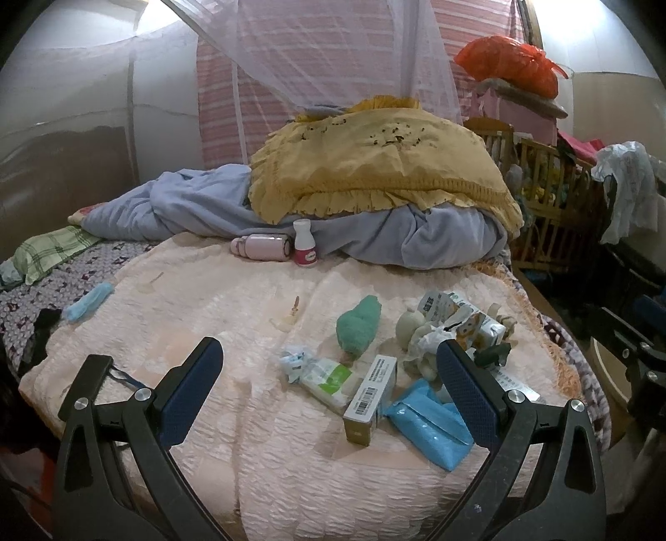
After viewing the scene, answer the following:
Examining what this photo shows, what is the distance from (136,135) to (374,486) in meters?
2.380

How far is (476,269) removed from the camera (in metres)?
0.513

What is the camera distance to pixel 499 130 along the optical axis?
32.22 inches

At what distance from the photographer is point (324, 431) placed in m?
0.252

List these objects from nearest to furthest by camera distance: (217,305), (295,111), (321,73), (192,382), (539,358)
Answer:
(192,382) → (539,358) → (217,305) → (321,73) → (295,111)

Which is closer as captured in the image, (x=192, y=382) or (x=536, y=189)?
(x=192, y=382)

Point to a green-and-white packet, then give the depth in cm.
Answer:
(327, 379), 30.7 cm

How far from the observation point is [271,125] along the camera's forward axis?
136.7 centimetres

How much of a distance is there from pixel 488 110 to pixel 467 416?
145.2cm

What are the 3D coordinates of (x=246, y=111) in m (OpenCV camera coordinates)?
(-0.504, -0.978, 1.287)

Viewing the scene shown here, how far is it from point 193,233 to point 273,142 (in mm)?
381

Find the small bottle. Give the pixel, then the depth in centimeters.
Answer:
(304, 249), 59.4 centimeters

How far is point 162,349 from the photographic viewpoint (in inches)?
13.86

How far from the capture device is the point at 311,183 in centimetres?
56.0

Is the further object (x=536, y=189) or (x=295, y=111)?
(x=536, y=189)

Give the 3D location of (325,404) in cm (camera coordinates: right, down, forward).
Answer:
(-0.4, 16.4, 28.8)

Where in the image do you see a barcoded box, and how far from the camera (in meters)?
(370,399), 0.240 meters

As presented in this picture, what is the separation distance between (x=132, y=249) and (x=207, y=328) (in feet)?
2.010

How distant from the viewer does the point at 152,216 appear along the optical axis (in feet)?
2.509

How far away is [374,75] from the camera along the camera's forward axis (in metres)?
0.525
